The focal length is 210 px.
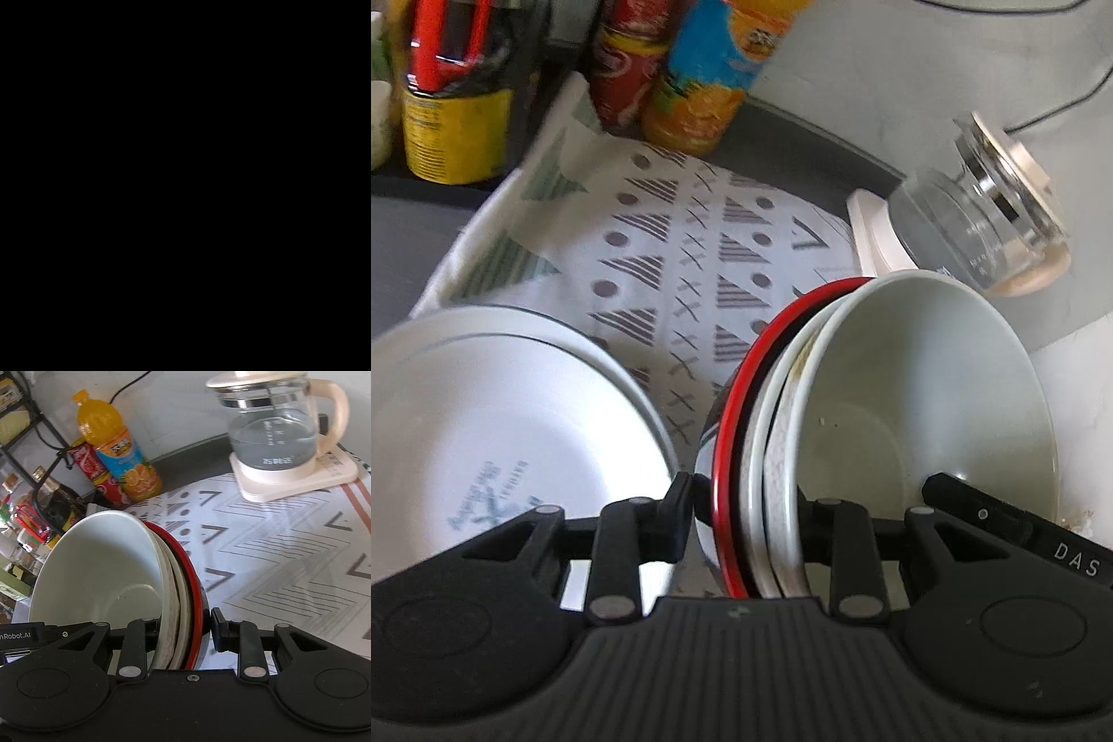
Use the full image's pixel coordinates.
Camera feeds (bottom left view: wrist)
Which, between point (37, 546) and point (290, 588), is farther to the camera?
point (37, 546)

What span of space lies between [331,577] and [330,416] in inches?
16.29

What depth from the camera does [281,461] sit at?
0.852ft

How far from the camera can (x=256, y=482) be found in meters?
0.318

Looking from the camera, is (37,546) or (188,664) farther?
(37,546)

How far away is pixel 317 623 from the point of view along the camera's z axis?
0.655 feet

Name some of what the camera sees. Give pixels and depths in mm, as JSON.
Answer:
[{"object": "patterned cloth", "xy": [287, 556], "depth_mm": 259}]

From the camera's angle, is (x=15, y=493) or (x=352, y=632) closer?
(x=352, y=632)

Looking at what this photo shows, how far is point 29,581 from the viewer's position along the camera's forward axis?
0.507 meters

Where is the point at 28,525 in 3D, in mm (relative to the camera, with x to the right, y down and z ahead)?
(-311, -63, 335)

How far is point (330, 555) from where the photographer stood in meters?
0.230

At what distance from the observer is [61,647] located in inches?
2.66

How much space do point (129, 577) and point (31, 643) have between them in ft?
0.321

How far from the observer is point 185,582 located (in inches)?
4.39

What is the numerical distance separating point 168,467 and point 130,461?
10.3 centimetres

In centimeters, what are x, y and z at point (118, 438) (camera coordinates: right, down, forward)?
(-12.4, -21.6, 33.4)

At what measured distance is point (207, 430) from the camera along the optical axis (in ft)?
1.332

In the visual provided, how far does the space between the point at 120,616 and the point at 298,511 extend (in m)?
0.278
